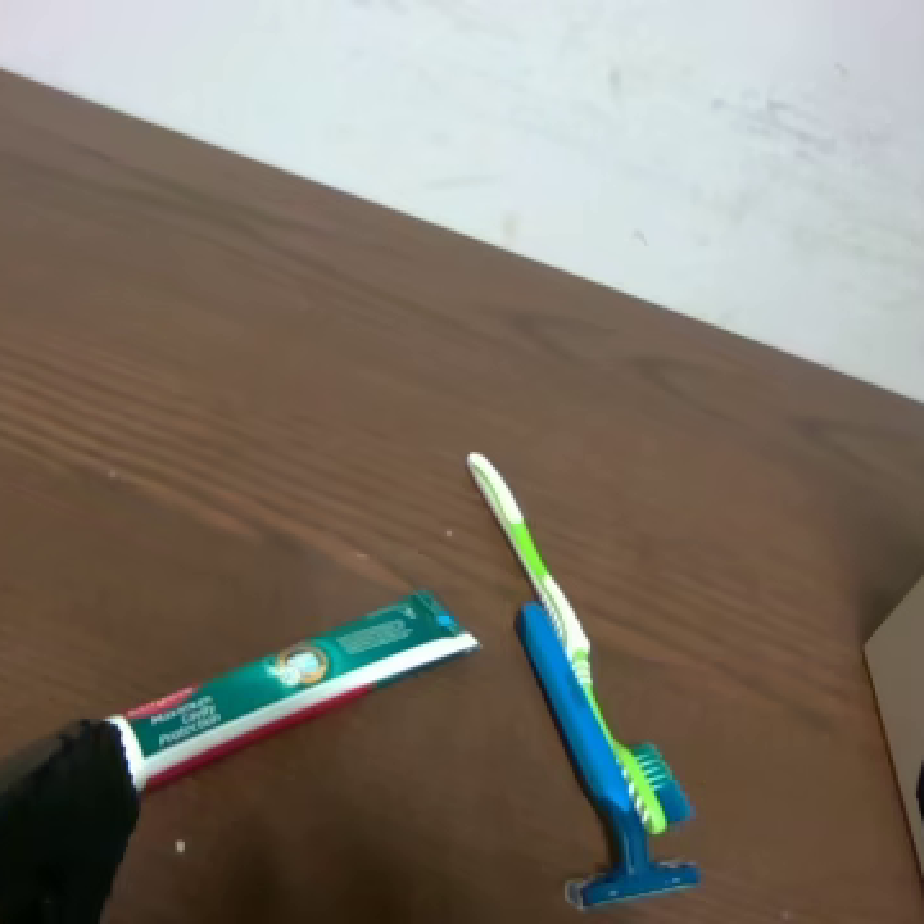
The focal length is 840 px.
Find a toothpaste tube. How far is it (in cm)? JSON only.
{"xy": [224, 714], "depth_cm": 23.8}
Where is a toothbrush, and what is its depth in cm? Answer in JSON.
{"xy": [650, 784], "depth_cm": 27.4}
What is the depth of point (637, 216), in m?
0.574
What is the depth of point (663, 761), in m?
0.298
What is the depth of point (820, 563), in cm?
42.0
